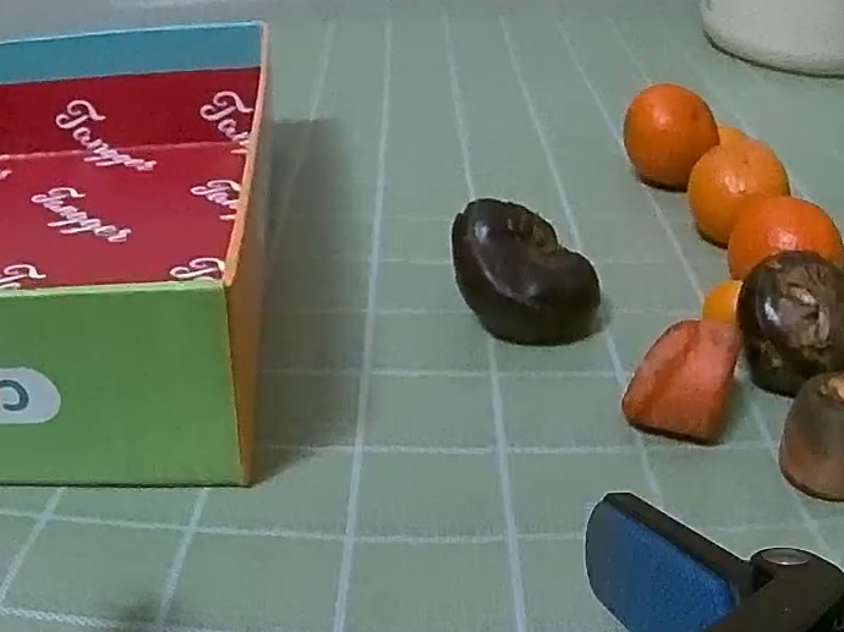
| the dark brown wrinkled fruit at pixel column 532, row 292 physical width | 2.1 in |
| distance from camera to the dark brown round fruit at pixel column 838, row 430 | 7.8 in |
